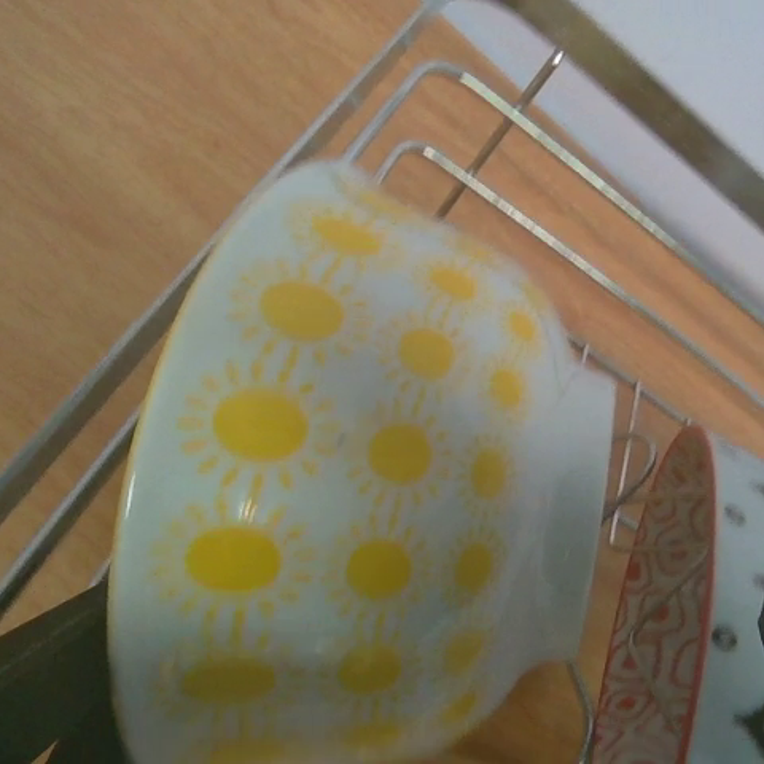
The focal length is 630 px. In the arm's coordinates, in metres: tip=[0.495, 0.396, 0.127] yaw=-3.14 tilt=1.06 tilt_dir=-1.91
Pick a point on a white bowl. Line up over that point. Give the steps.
White bowl: at (362, 500)
Going straight down, the gripper lands at: (287, 655)
Offset right in the image ≈ -0.025 m, ignoring height (the point only appears right of the landing spot because of the viewpoint)
Offset up in the image ≈ 0.008 m
Image right, in the arm's axes = (cos(yaw), sin(yaw)) = (cos(-3.14), sin(-3.14)) = (-1.000, -0.002)
Image up, in the arm's axes = (-sin(yaw), cos(yaw)) = (0.002, -1.000)
Move = offset right × image right + offset up × image up = -0.025 × (-1.000, -0.002) + 0.008 × (0.002, -1.000) = (0.025, -0.008) m
New position = tip + move = (0.495, 0.396) + (0.025, -0.008) = (0.520, 0.388) m
Distance to move = √(0.025² + (-0.008)²) = 0.026 m
Already lined up (within 0.02 m)? 0.026 ≥ 0.02, so no
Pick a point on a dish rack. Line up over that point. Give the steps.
Dish rack: at (23, 476)
Going straight down, the gripper lands at: (287, 655)
Offset right in the image ≈ -0.076 m
Offset up in the image ≈ 0.038 m
Image right, in the arm's axes = (cos(yaw), sin(yaw)) = (cos(-3.14), sin(-3.14)) = (-1.000, -0.002)
Image up, in the arm's axes = (-sin(yaw), cos(yaw)) = (0.002, -1.000)
Move = offset right × image right + offset up × image up = -0.076 × (-1.000, -0.002) + 0.038 × (0.002, -1.000) = (0.076, -0.038) m
New position = tip + move = (0.495, 0.396) + (0.076, -0.038) = (0.571, 0.358) m
Distance to move = √(0.076² + (-0.038)²) = 0.085 m
Already lined up (within 0.02 m)? 0.085 ≥ 0.02, so no
